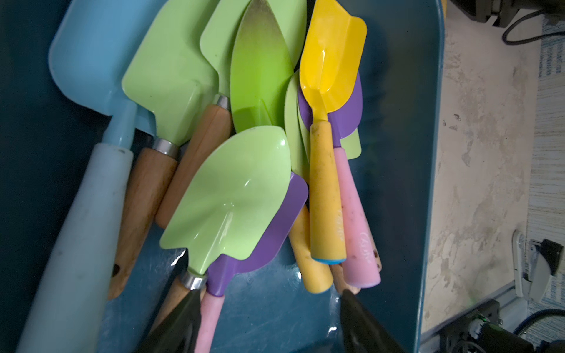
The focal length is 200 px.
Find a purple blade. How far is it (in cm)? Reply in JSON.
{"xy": [226, 266], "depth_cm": 15.2}
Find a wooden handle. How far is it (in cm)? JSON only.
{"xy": [214, 128], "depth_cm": 12.7}
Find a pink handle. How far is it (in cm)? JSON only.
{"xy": [362, 276], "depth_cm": 14.1}
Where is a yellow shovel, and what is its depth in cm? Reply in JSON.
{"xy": [336, 36], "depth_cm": 16.4}
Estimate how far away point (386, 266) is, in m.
0.183
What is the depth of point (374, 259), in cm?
14.6
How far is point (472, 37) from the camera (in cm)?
28.7
